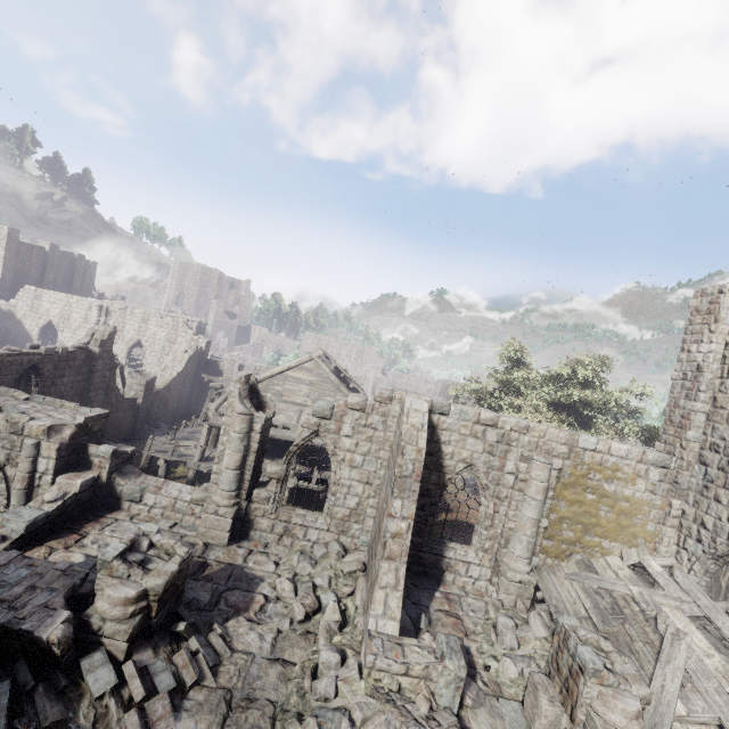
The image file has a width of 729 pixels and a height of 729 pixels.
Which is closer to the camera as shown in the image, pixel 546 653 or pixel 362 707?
pixel 362 707

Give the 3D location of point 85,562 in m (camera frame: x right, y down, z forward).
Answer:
(-7.47, 5.30, 9.77)

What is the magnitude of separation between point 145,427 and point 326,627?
2369 cm

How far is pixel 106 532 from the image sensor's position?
11.1 metres

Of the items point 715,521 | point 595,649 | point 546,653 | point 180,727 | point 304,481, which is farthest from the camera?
point 304,481

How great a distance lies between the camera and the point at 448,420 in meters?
12.4

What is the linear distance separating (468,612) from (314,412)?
7.81m

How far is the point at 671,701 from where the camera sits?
812cm

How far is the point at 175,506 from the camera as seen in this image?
41.0 feet

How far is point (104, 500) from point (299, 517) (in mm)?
6606

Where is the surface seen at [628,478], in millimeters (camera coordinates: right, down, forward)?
(8981, 3899, 12414)

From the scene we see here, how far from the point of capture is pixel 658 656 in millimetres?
9164

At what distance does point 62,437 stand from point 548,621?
627 inches

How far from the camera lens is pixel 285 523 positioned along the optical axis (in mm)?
12500

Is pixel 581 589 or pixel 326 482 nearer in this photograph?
pixel 581 589

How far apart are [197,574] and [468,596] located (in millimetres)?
8519

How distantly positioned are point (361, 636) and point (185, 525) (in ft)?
23.1

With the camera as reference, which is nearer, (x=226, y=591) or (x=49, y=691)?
(x=49, y=691)

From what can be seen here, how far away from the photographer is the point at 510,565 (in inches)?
471

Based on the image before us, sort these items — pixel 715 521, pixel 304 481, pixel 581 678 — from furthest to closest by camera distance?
pixel 304 481, pixel 715 521, pixel 581 678

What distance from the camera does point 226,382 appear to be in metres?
25.7

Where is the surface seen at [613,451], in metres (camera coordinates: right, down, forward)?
(8.41, 2.95, 12.32)

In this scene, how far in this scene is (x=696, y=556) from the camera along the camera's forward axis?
11438 millimetres
